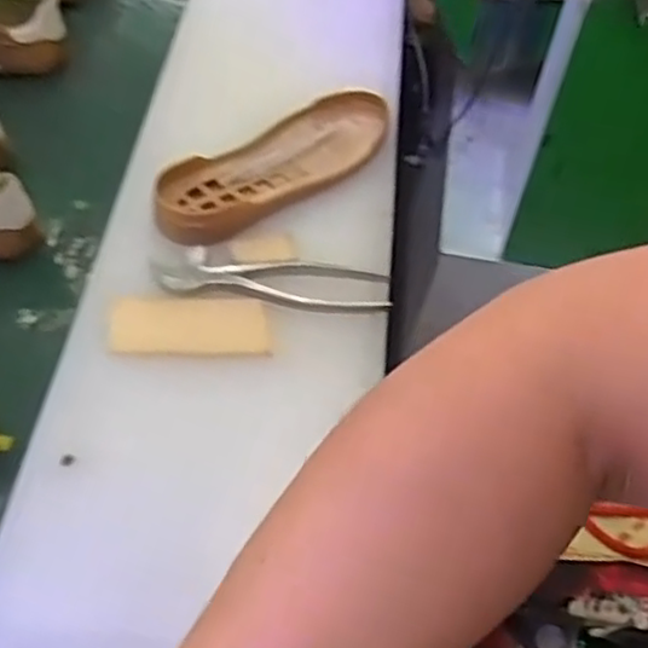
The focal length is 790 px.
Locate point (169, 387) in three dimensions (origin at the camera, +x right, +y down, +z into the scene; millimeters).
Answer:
(-117, 49, 590)

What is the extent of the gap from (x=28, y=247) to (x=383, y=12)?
502 mm

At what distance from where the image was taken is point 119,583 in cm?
48.8

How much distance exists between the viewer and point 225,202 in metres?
0.702

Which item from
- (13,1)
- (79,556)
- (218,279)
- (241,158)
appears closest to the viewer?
(79,556)

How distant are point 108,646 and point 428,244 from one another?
69.0cm

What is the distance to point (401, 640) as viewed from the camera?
0.190 meters

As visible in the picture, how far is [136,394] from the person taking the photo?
0.582 m

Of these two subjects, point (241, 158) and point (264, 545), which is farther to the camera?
point (241, 158)

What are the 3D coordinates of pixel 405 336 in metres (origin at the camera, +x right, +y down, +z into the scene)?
(0.099, 0.018, 0.972)

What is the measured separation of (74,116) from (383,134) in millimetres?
396

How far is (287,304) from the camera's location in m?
0.642

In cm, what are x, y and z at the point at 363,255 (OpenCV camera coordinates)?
(3.3, -5.6, 67.8)

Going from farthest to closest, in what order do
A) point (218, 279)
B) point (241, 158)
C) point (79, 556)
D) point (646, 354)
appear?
point (241, 158)
point (218, 279)
point (79, 556)
point (646, 354)

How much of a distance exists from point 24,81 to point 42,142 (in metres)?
0.068

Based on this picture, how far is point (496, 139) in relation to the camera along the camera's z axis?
96.1 cm

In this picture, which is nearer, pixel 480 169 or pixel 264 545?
pixel 264 545

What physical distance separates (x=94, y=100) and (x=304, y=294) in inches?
18.63

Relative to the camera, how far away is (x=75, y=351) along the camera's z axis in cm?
59.2

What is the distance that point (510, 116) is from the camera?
99.0 centimetres

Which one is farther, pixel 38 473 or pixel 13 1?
pixel 13 1

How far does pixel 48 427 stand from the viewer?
556 millimetres

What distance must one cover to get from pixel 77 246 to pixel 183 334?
0.191m
